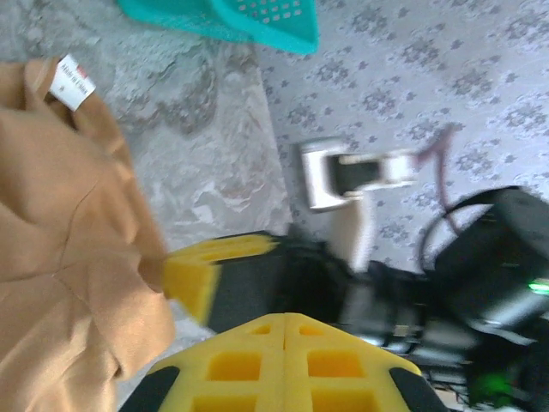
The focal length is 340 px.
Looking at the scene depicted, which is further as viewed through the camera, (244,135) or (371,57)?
(371,57)

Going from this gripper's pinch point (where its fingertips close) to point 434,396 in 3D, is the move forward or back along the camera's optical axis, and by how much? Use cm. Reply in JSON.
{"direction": "back", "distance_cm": 3.8}

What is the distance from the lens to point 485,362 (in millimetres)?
203

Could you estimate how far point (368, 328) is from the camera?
182 mm

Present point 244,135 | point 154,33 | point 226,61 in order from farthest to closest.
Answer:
point 244,135 → point 226,61 → point 154,33

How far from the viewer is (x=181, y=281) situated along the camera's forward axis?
0.592 ft

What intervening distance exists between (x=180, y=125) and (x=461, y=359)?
11.95 inches

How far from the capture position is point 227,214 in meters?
0.404

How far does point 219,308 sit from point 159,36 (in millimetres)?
267

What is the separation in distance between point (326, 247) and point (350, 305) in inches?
1.74

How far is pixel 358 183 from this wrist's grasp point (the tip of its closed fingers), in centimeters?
10.6

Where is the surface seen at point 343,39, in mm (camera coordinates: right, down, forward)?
(98, -253, 506)

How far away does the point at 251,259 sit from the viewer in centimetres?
17.5

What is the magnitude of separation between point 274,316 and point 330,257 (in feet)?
0.357

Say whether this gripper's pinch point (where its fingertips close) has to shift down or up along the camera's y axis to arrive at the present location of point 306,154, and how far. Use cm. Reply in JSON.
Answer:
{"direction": "up", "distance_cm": 6.3}

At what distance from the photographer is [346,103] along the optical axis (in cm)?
54.3

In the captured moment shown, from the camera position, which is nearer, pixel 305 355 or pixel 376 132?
pixel 305 355

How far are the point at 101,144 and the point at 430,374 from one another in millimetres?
265

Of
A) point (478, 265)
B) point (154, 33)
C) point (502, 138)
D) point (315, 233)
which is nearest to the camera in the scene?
point (478, 265)

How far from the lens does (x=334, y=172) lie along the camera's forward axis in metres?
0.178

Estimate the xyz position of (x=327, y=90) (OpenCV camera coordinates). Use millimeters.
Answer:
(79, -188, 545)

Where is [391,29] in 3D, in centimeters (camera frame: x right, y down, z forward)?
(16.2, -25.4, 48.0)

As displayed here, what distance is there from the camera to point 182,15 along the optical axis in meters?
0.251

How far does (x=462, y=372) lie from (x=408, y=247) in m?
0.416

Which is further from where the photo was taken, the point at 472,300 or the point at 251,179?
the point at 251,179

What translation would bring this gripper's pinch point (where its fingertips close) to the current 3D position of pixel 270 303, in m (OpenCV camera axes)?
(-0.006, 0.017, 0.088)

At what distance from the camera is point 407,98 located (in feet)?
1.670
